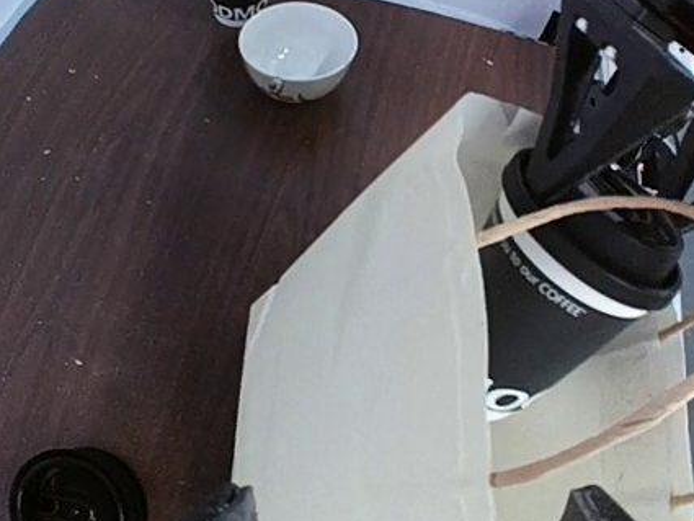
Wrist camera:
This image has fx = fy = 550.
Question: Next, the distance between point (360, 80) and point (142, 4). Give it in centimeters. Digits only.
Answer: 29.9

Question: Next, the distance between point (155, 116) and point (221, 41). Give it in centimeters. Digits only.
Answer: 12.6

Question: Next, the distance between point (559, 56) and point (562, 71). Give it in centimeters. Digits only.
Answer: 0.6

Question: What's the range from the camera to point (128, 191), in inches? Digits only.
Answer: 19.4

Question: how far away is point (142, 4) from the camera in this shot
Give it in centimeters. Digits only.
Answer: 60.3

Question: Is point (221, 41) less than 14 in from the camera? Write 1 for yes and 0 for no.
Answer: 0

